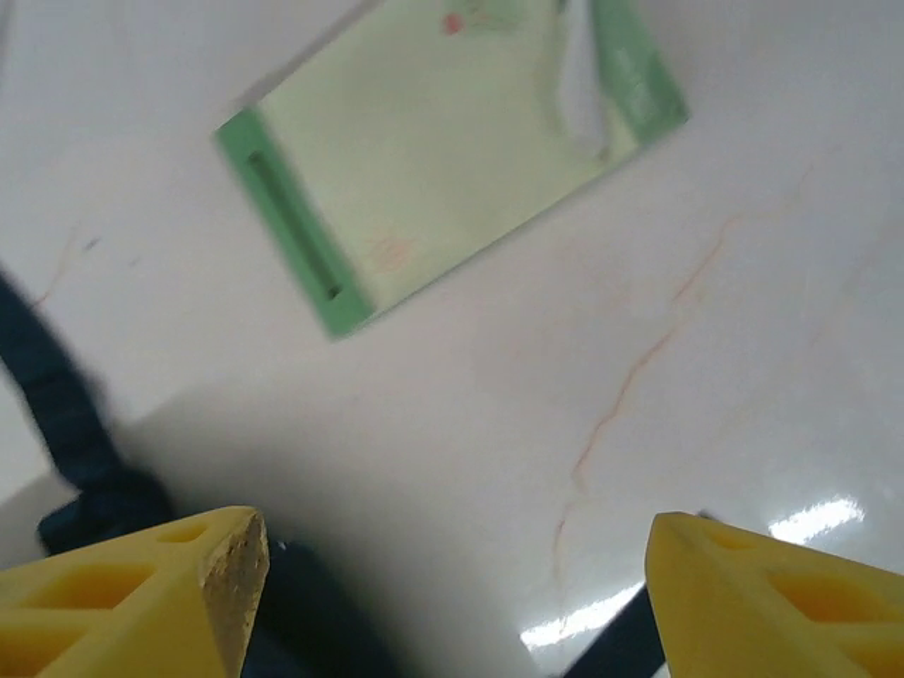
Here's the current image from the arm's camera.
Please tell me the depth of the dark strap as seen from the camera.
~262 mm
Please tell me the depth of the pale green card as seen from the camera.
~196 mm
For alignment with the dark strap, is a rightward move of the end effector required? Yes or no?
no
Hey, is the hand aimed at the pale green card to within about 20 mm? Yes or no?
no
